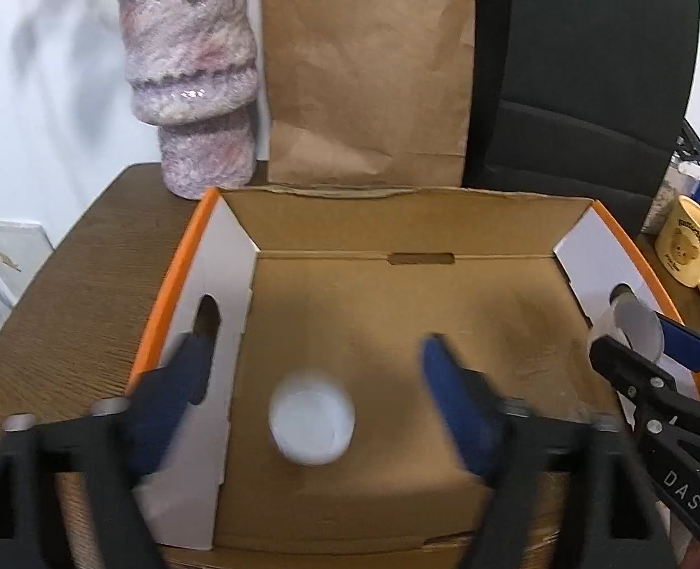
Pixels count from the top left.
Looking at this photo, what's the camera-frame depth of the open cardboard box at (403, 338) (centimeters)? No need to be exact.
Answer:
23 centimeters
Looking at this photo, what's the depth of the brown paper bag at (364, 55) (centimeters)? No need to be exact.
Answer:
26 centimeters
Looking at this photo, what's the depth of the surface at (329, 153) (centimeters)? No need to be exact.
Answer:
33 centimeters
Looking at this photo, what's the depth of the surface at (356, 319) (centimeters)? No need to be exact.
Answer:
24 centimeters
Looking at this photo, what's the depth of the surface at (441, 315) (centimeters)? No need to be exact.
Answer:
25 centimeters
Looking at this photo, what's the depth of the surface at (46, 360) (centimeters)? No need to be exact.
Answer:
19 centimeters
